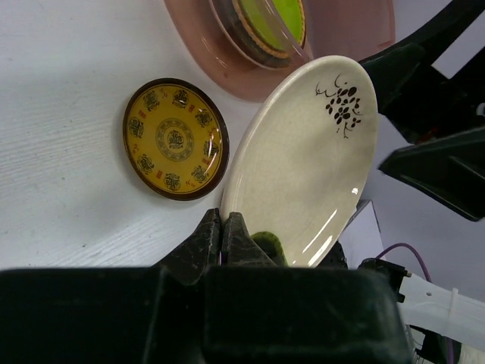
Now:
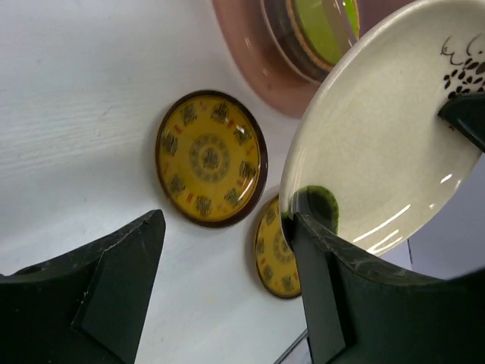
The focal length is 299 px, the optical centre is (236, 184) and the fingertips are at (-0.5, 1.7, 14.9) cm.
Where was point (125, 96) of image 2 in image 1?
[91, 87]
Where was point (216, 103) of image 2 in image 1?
[176, 90]
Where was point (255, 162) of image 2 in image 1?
[217, 142]
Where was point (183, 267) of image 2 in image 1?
[160, 236]
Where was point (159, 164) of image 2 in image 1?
[128, 145]
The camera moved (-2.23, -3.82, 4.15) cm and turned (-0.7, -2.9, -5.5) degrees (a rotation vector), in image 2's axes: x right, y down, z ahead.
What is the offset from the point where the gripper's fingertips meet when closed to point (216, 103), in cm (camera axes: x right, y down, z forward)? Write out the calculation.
Match in image 1: (176, 90)
Lens distortion: small
With the camera's turn undone = (176, 90) rotated by (0.7, 2.9, 5.5) degrees = (201, 82)
Disparity in y = 82 - 103 = -21 px
Pixels from centre = 82 - 184 = -102 px
Depth = (focal length * move down - pixels from centre * move ahead) / disparity = (299 * (-3.82) - (-102) * 4.15) / (-21) = (-1142.18 - (-423.3)) / (-21) = -718.88 / (-21) = 34.2 cm
Right of the camera = (x - centre x) * depth / focal length = (216 - 236) * 34.2 / 299 = -2.3 cm
Down from the camera = (y - centre y) * depth / focal length = (103 - 184) * 34.2 / 299 = -9.3 cm
From the fingertips = (right, down, depth) - fingertips = (-2.3, -9.3, 34.2) - (-0.5, 1.7, 14.9) = (-1.8, -11.0, 19.3) cm
Would closing now pinch that exact spot? no
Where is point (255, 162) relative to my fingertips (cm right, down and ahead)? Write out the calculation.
Match in image 1: (217, 142)
Lens distortion: small
With the camera's turn undone = (217, 142) rotated by (0.7, 2.9, 5.5) degrees = (236, 137)
Disparity in y = 137 - 162 = -25 px
Pixels from centre = 137 - 184 = -47 px
Depth = (focal length * move down - pixels from centre * move ahead) / disparity = (299 * (-3.82) - (-47) * 4.15) / (-25) = (-1142.18 - (-195.05)) / (-25) = -947.13 / (-25) = 37.9 cm
Right of the camera = (x - centre x) * depth / focal length = (255 - 236) * 37.9 / 299 = 2.4 cm
Down from the camera = (y - centre y) * depth / focal length = (162 - 184) * 37.9 / 299 = -2.8 cm
From the fingertips = (right, down, depth) - fingertips = (2.4, -2.8, 37.9) - (-0.5, 1.7, 14.9) = (2.9, -4.5, 23.0) cm
Would closing now pinch that exact spot? no
